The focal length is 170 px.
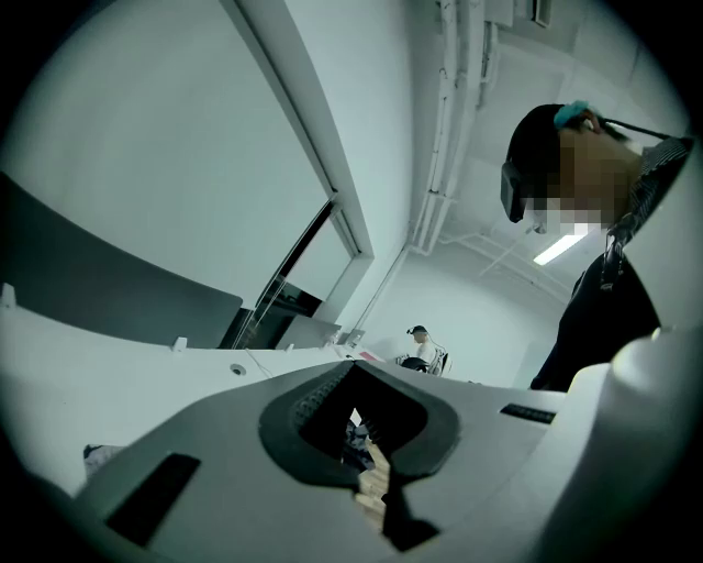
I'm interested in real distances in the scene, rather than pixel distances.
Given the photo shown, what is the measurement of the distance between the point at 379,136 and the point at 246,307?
1.229 metres

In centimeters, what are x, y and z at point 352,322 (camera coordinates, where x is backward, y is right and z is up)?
(-215.9, 2.0, -54.8)

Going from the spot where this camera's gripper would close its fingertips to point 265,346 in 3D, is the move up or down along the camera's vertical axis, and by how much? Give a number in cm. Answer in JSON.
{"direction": "down", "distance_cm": 46.8}

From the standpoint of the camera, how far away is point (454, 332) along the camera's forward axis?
7.857 ft

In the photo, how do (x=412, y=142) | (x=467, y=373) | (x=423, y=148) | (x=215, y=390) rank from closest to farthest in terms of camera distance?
1. (x=215, y=390)
2. (x=412, y=142)
3. (x=423, y=148)
4. (x=467, y=373)

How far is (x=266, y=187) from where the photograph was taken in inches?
23.48

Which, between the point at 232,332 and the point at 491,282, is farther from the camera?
the point at 491,282

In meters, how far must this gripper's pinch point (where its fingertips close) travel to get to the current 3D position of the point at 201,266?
0.714

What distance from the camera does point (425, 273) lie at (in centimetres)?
279.9

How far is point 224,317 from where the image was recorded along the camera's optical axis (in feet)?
1.641

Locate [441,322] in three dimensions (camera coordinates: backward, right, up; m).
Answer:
(-2.497, 1.492, -0.681)

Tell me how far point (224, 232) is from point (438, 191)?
200.7 cm

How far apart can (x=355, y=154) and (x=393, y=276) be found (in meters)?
2.232

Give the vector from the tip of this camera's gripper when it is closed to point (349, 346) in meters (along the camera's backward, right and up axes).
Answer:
(-1.771, -0.016, -0.721)

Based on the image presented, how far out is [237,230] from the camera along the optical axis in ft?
1.916

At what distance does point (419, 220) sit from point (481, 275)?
162.1 centimetres

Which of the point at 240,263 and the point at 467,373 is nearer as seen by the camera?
the point at 240,263

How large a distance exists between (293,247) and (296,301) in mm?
596

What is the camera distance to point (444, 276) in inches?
106.26

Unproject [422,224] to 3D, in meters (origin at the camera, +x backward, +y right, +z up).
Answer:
(-2.249, 1.052, 0.831)

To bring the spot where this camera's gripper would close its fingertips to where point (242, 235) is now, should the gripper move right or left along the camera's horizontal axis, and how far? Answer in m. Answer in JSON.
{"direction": "left", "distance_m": 0.463}

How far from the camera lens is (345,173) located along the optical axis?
30.74 inches

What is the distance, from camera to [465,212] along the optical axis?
7.659 ft

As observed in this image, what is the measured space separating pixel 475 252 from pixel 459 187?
1.315m

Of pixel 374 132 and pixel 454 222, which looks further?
pixel 454 222

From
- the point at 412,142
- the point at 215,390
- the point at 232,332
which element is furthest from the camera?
the point at 412,142

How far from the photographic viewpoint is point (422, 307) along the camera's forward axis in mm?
2646
